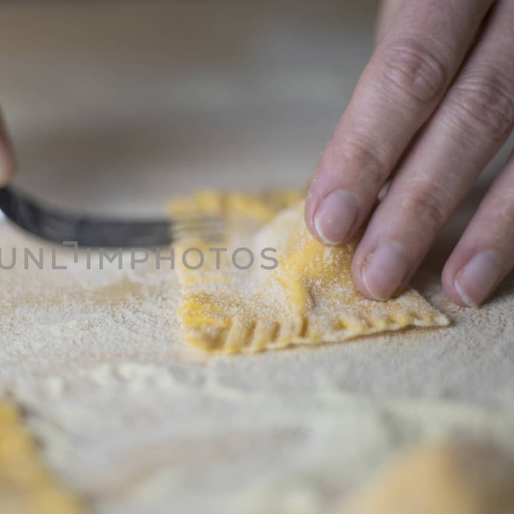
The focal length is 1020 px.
Prompt: how far the silver fork near 44,214 from the pasta dough near 278,289
[mm]
Response: 70 millimetres

Prompt: Is distance camera to the silver fork near 44,214 smaller than 110 millimetres?
Response: no

Prompt: Estimate how far from the lens the spot at 151,349 is. [mm]
Response: 206 millimetres

Prompt: What is the distance between the camera and the pasta dough near 278,289? [mm]
Response: 218 millimetres

Prompt: Okay, the spot at 369,426 versus the spot at 363,300: which one's closer to the camera?
Response: the spot at 369,426

